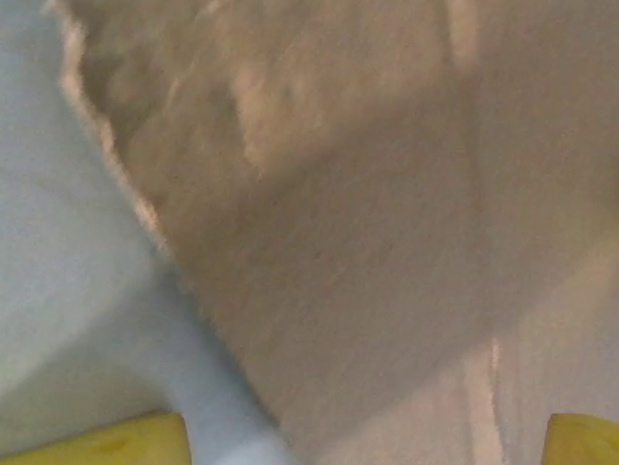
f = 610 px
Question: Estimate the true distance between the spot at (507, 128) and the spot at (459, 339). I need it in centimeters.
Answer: 5.2

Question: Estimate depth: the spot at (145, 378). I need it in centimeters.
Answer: 8.8

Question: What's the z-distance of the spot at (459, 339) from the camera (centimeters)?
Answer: 14.4

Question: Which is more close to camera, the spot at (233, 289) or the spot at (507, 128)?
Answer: spot at (233, 289)

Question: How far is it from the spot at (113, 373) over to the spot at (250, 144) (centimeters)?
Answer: 3.5

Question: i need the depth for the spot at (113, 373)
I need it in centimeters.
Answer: 8.4

